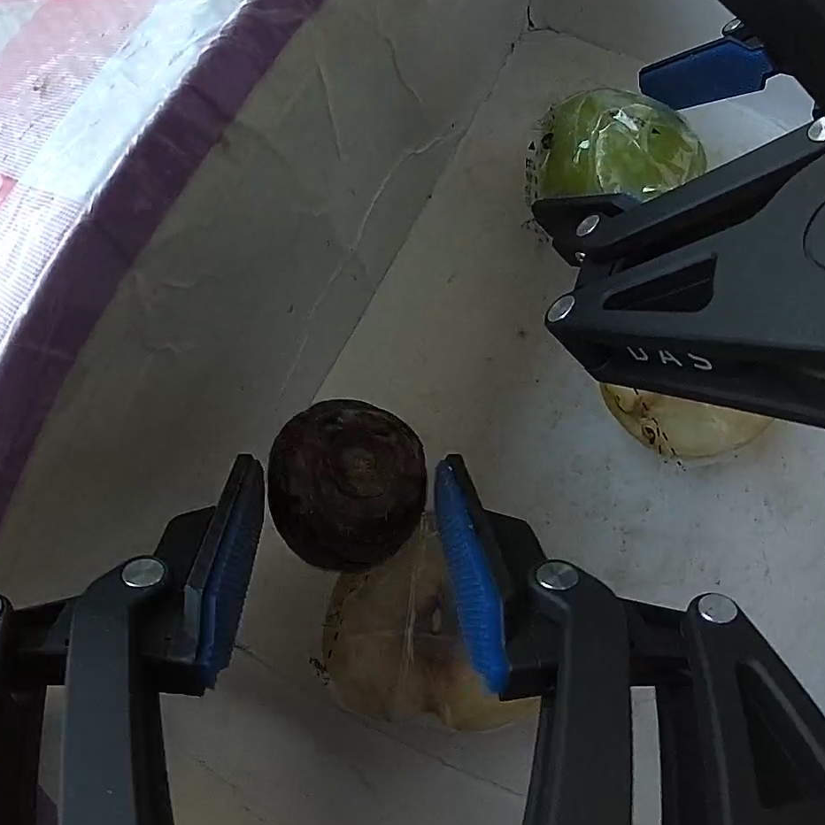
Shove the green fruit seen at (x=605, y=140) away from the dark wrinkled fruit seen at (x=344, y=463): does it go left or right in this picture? right
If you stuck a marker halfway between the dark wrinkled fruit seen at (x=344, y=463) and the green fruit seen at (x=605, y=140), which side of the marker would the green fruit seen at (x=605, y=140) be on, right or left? right
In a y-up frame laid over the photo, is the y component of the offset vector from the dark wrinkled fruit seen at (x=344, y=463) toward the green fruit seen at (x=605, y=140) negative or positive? positive
